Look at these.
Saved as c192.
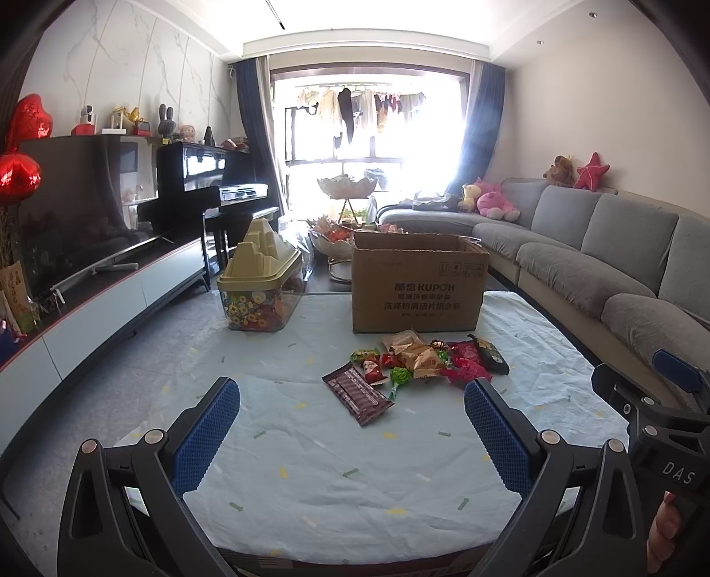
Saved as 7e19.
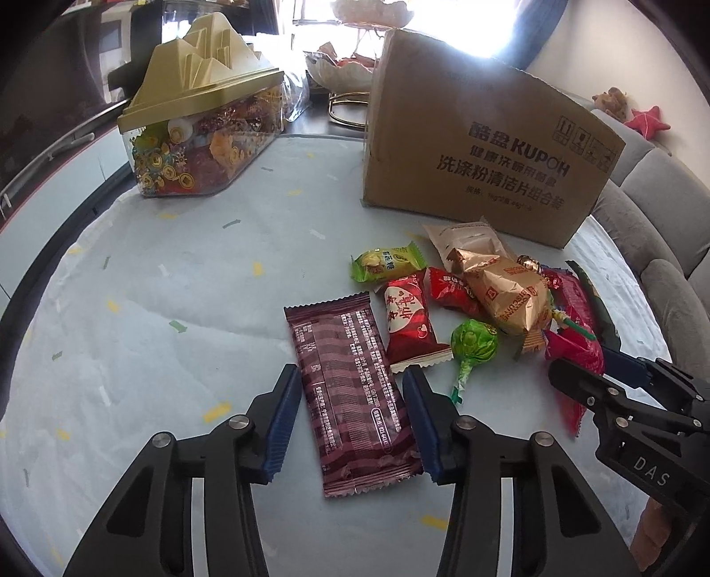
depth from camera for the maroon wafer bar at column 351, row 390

4.5 inches

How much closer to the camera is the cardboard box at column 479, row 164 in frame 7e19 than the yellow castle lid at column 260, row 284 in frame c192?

10.3 inches

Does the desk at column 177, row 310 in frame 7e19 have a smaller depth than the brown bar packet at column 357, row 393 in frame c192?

yes

